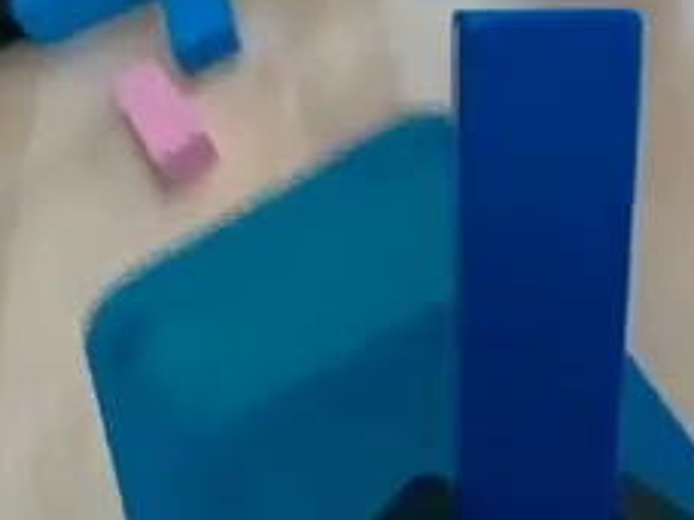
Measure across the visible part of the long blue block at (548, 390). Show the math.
Real size ≈ 1.3 cm
Opposite edges: (458, 390), (622, 390)
Size in the image = 622 - 458 = 164 px
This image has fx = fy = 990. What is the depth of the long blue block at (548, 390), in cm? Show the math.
Depth = focal length * real size / size in the image = 990 * 1.3 / 164 = 7.8 cm
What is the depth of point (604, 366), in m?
0.079
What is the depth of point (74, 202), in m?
0.431
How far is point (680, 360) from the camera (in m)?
0.282
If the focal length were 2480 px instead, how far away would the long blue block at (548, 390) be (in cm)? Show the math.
Depth = focal length * real size / size in the image = 2480 * 1.3 / 164 = 19.7 cm
